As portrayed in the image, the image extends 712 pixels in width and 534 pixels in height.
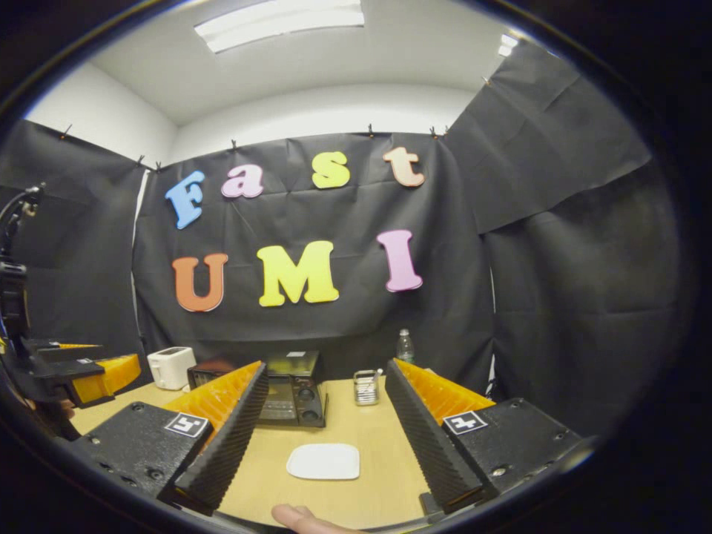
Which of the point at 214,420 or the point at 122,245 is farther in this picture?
the point at 122,245

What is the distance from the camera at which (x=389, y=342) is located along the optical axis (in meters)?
0.95

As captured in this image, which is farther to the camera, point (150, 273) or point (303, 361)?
point (150, 273)

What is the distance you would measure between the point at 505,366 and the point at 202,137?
2.97m

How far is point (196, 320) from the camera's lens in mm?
892

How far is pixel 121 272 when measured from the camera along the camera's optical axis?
76.1 cm

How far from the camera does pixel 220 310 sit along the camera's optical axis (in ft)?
3.02

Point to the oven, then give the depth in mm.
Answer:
(292, 393), 450 mm

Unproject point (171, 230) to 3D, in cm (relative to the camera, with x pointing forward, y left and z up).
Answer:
(98.2, 98.1, 23.8)

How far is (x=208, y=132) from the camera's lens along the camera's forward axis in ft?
5.23

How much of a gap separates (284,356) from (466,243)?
37.25 inches

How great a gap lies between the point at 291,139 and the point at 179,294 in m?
1.14

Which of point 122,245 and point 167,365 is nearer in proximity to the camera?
point 167,365

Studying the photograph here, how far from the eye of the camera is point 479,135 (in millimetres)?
890

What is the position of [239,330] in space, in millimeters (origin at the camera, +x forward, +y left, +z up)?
(905, 499, -314)

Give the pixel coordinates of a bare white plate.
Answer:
(322,461)

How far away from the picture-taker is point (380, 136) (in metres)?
1.20

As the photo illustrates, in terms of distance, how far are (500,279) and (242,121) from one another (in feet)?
7.87

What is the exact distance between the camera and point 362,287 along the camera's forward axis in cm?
99.9
